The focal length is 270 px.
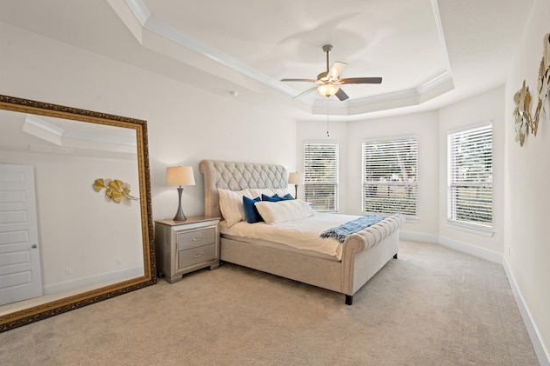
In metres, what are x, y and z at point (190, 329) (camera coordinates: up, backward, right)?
(-1.26, -2.29, -0.73)

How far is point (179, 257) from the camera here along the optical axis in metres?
3.39

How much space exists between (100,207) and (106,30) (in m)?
1.83

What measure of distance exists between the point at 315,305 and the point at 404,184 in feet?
13.6

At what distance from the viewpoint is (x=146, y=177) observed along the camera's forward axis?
3360 millimetres

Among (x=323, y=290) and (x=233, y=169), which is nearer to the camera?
(x=323, y=290)

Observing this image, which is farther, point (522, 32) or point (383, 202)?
point (383, 202)

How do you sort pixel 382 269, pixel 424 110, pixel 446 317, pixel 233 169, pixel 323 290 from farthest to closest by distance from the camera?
pixel 424 110
pixel 233 169
pixel 382 269
pixel 323 290
pixel 446 317

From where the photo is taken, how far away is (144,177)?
333 centimetres

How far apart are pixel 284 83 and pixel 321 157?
7.76 ft

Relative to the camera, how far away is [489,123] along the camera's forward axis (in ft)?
14.0

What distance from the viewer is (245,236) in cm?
370

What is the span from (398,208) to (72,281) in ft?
19.2

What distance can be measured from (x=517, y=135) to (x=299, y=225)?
2600 mm

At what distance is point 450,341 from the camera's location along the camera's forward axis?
214 cm

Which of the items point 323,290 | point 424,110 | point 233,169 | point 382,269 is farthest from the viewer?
point 424,110

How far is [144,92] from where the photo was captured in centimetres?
353

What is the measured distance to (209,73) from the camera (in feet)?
11.9

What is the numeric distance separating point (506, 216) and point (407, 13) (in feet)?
10.4

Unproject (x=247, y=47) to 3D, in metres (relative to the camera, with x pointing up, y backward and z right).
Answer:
(1.76, -3.44, -0.36)

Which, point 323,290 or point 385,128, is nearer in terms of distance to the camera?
point 323,290

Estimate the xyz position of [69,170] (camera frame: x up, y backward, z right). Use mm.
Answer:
(127, -2743, -2130)

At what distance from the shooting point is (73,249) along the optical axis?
9.08ft
